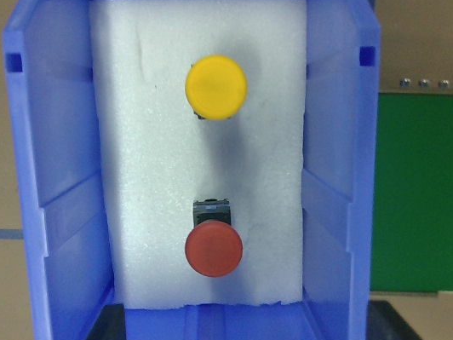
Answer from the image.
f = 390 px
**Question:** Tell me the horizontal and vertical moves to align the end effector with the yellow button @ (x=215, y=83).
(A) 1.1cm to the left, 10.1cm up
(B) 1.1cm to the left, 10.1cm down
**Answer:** A

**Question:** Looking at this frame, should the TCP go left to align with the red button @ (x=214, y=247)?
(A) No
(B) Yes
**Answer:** B

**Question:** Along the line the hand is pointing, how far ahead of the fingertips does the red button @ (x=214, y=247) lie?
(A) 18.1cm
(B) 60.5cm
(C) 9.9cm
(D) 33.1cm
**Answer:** C

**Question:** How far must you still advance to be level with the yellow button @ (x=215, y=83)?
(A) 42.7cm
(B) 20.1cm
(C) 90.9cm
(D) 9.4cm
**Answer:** D

